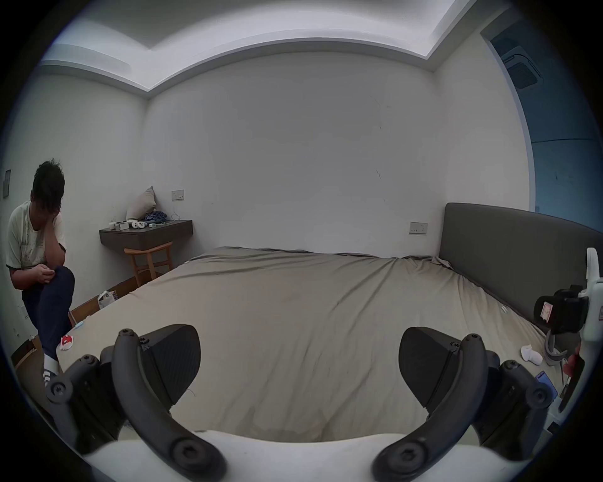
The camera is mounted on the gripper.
depth at the point at (426, 134): 1.1 m
further back: the point at (392, 323) or the point at (323, 101): The point at (323, 101)
the point at (341, 219) / the point at (392, 323) distance: 0.9 m
distance camera to the point at (196, 217): 1.5 m
distance from camera to the point at (341, 219): 1.3 m
measured depth of the point at (366, 205): 1.3 m
depth reading for the point at (185, 204): 1.5 m
Euclidean distance the point at (323, 101) to the point at (196, 217): 1.5 m
